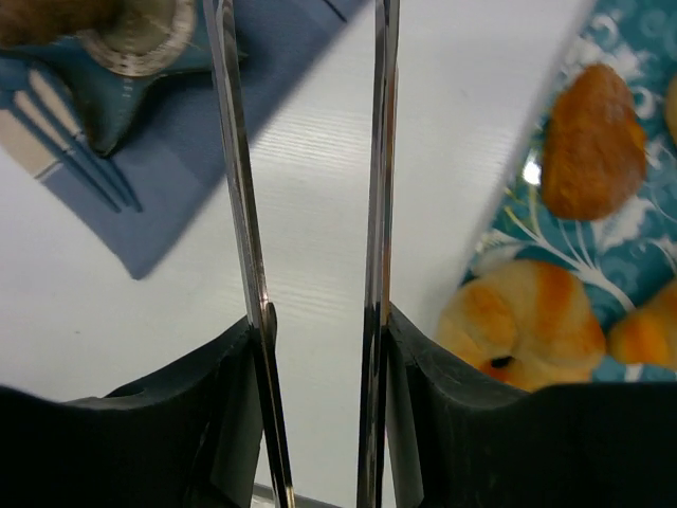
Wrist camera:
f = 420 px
claw tip to the bread at (593,150) distance ... 0.210 m
the patterned blue tray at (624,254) ahead of fingertips along the gripper's axis ... 0.099 m
the pumpkin-shaped orange bun at (523,318) side-to-side offset from the jaws ... 0.115 m right
the patterned blue tray side relative to gripper (left/right) ... right
the pumpkin-shaped orange bun at (523,318) forward distance from tips along the gripper's axis ... 0.051 m
